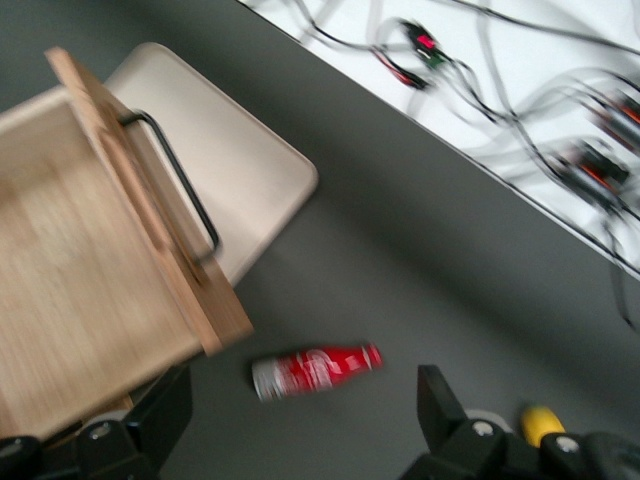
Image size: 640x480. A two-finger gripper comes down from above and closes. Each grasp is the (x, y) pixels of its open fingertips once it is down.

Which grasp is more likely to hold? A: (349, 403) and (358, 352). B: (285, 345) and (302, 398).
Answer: B

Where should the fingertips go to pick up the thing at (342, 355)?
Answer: [[312, 343], [322, 388]]

